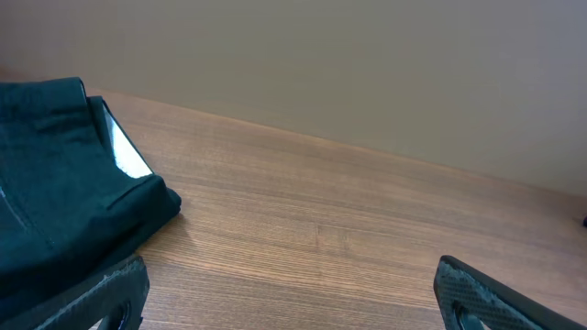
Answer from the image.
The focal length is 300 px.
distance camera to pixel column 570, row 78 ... 21.9 in
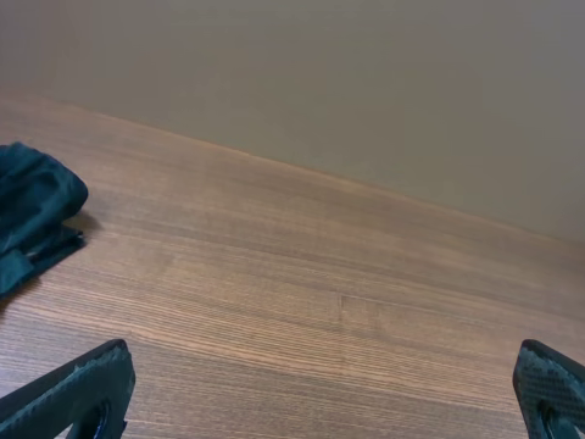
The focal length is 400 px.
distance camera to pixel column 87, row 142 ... 20.4 in
